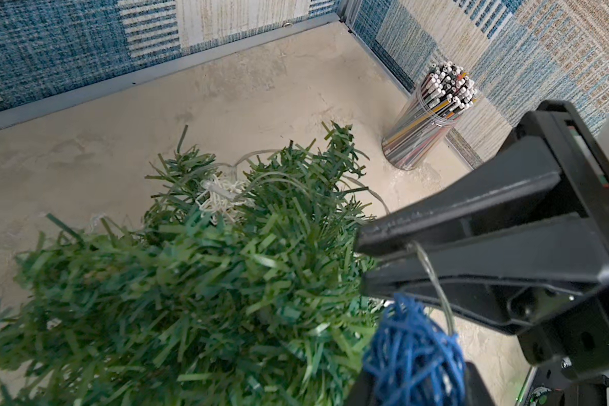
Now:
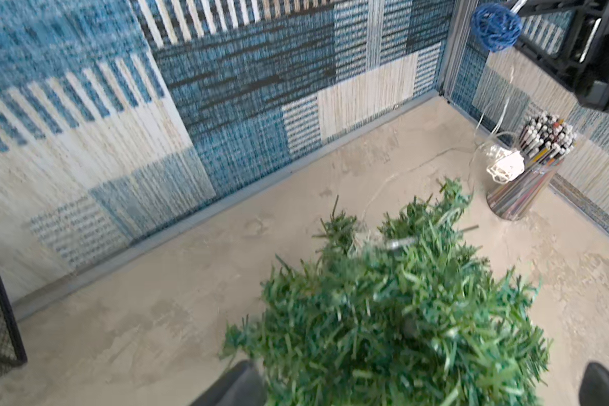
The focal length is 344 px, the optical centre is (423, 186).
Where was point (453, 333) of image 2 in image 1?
[319, 331]
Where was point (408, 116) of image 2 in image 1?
[300, 38]
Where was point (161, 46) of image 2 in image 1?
out of view
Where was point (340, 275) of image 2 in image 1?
[154, 254]
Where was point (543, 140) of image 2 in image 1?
[445, 91]
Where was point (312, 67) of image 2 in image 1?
out of view
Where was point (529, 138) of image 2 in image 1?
[431, 87]
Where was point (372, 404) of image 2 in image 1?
out of view
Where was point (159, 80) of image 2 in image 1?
out of view
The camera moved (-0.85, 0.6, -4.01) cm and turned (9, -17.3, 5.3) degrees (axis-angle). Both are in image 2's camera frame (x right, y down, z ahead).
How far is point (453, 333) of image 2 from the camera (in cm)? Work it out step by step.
Match in image 1: (319, 331)
Lens distortion: small, but non-square pixels can throw off triangulation
Estimated depth ~ 15.9 cm
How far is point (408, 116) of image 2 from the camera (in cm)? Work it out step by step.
Match in image 1: (300, 38)
Lens distortion: small, but non-square pixels can throw off triangulation
Estimated depth ~ 77.8 cm
